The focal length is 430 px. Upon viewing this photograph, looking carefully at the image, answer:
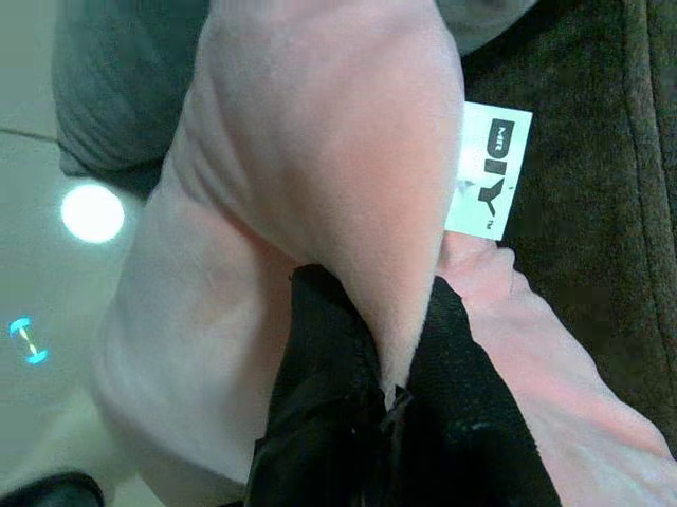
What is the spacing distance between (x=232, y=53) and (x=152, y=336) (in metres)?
0.087

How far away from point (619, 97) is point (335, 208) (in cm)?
15.6

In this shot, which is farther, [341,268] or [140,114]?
[140,114]

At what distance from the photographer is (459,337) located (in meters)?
0.063

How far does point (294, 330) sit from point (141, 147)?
302mm

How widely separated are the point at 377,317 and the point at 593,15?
182mm

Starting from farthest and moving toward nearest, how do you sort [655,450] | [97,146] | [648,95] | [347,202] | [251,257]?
1. [97,146]
2. [648,95]
3. [655,450]
4. [251,257]
5. [347,202]

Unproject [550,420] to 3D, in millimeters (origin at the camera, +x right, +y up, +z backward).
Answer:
(57, -46, -116)

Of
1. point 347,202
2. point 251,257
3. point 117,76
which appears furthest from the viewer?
point 117,76

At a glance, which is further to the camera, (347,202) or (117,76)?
(117,76)

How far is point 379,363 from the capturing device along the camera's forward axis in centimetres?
6.4

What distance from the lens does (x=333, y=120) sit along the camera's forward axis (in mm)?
74

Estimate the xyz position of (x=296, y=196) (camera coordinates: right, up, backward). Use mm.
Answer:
(-8, 10, -80)

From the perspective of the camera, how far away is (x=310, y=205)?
2.98 inches

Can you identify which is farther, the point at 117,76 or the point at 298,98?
the point at 117,76

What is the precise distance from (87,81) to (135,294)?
0.685ft

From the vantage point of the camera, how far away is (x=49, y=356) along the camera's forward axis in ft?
1.134

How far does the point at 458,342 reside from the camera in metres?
0.062

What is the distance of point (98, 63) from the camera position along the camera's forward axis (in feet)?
0.843

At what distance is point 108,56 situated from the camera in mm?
248

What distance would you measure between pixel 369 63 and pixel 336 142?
16 mm

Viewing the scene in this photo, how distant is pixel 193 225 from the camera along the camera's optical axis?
0.121 metres

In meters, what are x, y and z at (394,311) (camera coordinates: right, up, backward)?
(0.008, -0.009, -0.063)
